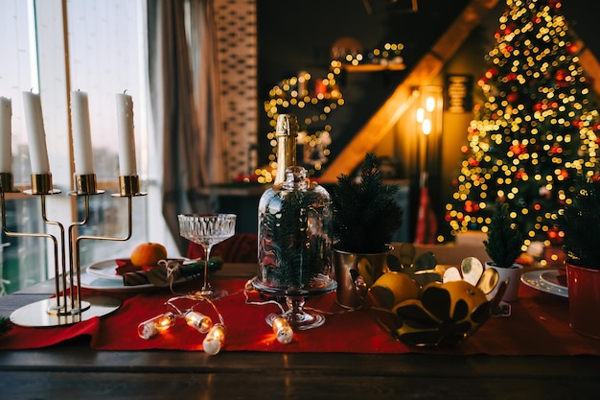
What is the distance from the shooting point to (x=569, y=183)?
12.1 feet

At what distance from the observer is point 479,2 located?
429 centimetres

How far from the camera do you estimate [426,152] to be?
4531 millimetres

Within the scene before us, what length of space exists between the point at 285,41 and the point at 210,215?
12.9 ft

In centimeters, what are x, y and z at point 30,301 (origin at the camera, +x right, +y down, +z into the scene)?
(-62, 23, 100)

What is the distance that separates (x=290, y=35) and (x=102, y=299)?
4.12 metres

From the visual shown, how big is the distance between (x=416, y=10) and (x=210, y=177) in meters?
2.74

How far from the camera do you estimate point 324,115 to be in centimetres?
457

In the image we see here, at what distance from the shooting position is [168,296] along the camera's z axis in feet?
3.43

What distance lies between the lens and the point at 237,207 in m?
4.02

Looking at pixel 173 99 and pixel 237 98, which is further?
pixel 237 98

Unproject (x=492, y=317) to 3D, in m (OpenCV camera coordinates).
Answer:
(0.40, 0.24, 0.90)

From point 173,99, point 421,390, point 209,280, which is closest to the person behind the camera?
point 421,390

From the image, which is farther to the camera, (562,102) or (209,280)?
(562,102)

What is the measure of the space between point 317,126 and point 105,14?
7.76 ft

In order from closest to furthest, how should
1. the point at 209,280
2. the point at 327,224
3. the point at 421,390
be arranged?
the point at 421,390 < the point at 327,224 < the point at 209,280

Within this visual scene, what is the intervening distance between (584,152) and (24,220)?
4190 millimetres

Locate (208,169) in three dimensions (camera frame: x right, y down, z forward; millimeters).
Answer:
(-846, -284, 4012)

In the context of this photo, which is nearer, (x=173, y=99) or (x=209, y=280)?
(x=209, y=280)

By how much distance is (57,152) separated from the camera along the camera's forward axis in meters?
2.32

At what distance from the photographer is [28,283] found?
7.03 feet

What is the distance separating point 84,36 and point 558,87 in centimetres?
366

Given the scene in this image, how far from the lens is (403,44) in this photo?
14.9ft
